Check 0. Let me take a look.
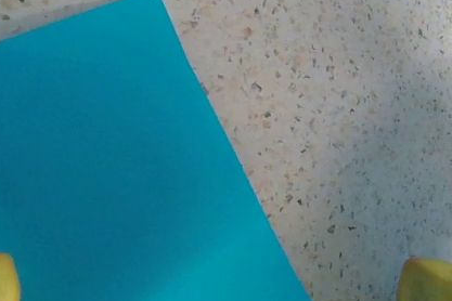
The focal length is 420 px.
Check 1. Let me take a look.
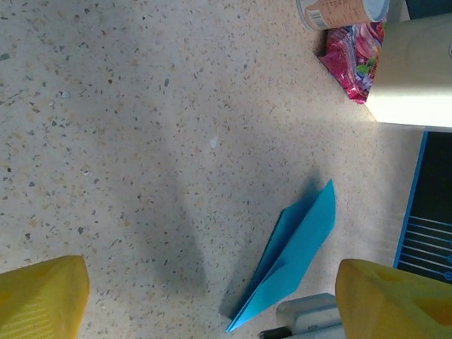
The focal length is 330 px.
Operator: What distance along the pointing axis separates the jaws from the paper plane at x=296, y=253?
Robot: About 19.9 cm.
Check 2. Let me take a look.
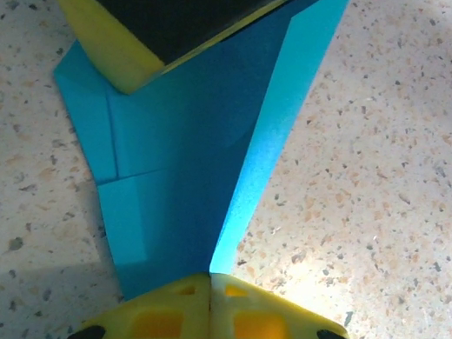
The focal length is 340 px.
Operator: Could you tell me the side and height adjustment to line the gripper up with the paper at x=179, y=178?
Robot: 1.0 cm to the left and 2.2 cm up to line up with the paper at x=179, y=178.
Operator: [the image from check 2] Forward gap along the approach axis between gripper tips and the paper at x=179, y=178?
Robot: 2.5 cm forward.
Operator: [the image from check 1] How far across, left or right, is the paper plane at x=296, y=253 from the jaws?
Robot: That's 9.0 cm to the right.
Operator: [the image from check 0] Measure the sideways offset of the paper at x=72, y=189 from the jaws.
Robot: That's 3.3 cm to the left.
